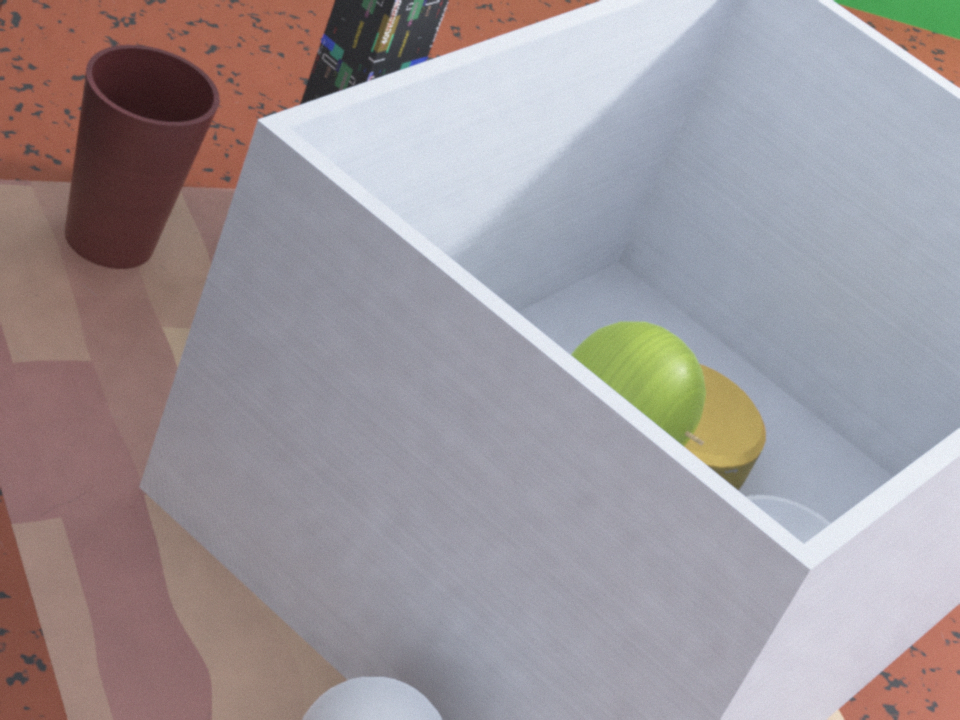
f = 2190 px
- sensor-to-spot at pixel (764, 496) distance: 1157 millimetres
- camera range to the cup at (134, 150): 1110 millimetres
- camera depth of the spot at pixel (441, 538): 931 millimetres
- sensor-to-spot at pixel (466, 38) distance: 1478 millimetres
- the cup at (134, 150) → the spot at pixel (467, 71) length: 196 millimetres
